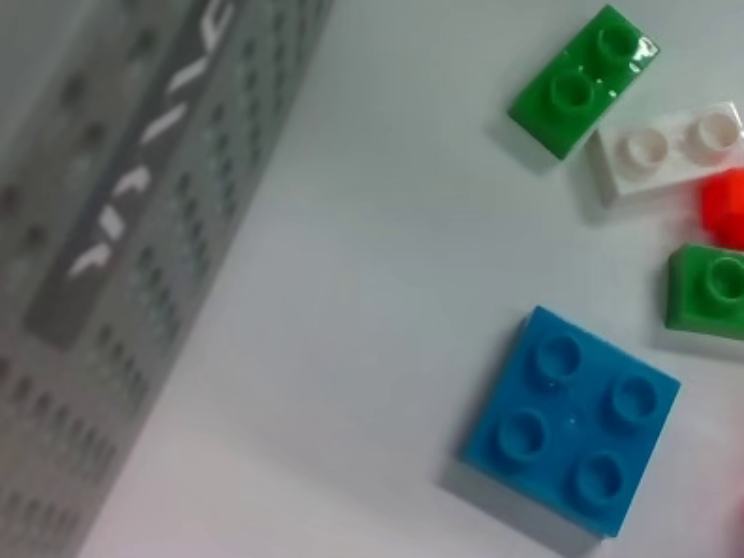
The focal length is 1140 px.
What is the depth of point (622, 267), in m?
0.232
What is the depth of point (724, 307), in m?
0.220
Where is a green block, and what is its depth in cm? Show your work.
Position in the image: (585, 81)
Endpoints: (532, 137), (633, 26)
Span in pixels = sqrt((633 - 532)^2 + (137 - 26)^2) = 150 px
Actual span: about 3.2 cm
Depth = focal length * actual span / span in pixels = 1140 * 3.2 / 150 = 24.3 cm
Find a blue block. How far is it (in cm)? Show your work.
Position in the image: (570, 444)
Endpoints: (533, 501), (612, 343)
Span in pixels = sqrt((612 - 533)^2 + (501 - 343)^2) = 177 px
Actual span: about 3.2 cm
Depth = focal length * actual span / span in pixels = 1140 * 3.2 / 177 = 20.6 cm
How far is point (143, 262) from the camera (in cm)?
14.3
